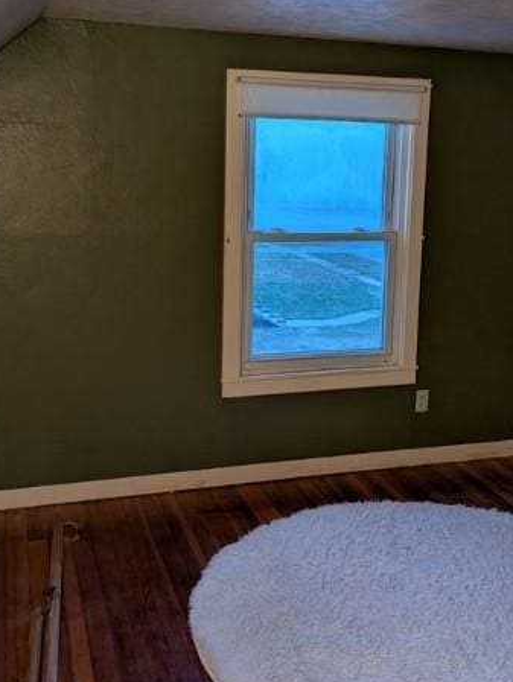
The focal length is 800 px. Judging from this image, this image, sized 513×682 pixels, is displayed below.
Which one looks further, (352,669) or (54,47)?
(54,47)

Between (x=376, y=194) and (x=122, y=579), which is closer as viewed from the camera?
(x=122, y=579)

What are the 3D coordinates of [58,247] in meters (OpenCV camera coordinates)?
(-0.87, -0.41, 3.55)

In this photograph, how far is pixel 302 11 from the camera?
301cm

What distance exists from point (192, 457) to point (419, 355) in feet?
4.21

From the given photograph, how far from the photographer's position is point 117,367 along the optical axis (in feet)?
12.2

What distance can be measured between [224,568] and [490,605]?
101cm

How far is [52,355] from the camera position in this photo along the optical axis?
3630 mm

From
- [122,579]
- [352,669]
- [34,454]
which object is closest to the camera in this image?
[352,669]

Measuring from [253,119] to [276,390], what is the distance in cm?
131

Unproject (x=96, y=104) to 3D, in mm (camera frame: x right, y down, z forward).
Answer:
(-695, -1032, 3469)

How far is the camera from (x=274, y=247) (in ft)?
12.7

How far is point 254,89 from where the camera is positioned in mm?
3591

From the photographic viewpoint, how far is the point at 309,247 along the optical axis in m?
3.95

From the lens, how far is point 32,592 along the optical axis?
3.04m

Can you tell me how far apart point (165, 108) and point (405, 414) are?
6.51 feet

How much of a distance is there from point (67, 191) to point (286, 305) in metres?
1.20

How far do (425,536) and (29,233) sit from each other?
214cm

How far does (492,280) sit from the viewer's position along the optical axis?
4209mm

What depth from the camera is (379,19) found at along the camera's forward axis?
3.10 m

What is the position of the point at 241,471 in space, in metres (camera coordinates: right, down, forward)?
(-0.07, 0.63, 4.00)

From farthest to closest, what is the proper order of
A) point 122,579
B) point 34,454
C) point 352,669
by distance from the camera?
point 34,454 > point 122,579 > point 352,669

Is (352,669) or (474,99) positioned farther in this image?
(474,99)
